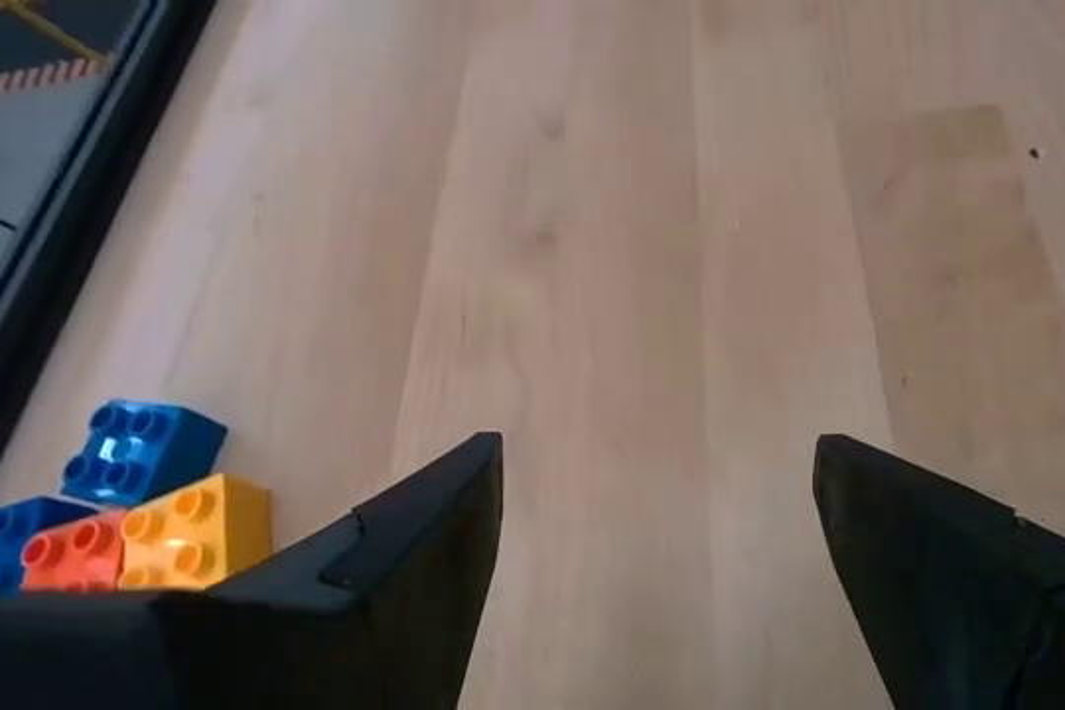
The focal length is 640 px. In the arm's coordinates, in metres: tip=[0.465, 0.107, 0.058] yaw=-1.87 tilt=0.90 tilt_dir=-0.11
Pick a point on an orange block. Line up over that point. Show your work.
Orange block: at (71, 555)
Going straight down, the gripper lands at: (700, 555)
Gap right in the picture ≈ -0.173 m
Gap up in the picture ≈ 0.003 m
Picture right, in the arm's axes = (cos(yaw), sin(yaw)) = (cos(-1.87), sin(-1.87)) = (-0.295, -0.956)
Picture up, in the arm's axes = (-sin(yaw), cos(yaw)) = (0.956, -0.295)
Move = gap right * picture right + gap up * picture up = -0.173 * (-0.295, -0.956) + 0.003 * (0.956, -0.295) = (0.054, 0.165) m
New position = tip + move = (0.465, 0.107) + (0.054, 0.165) = (0.519, 0.272) m
Length of the move = sqrt(0.054^2 + 0.165^2) = 0.174 m
Lined up already (within 0.02 m)? 0.174 >= 0.02, so no
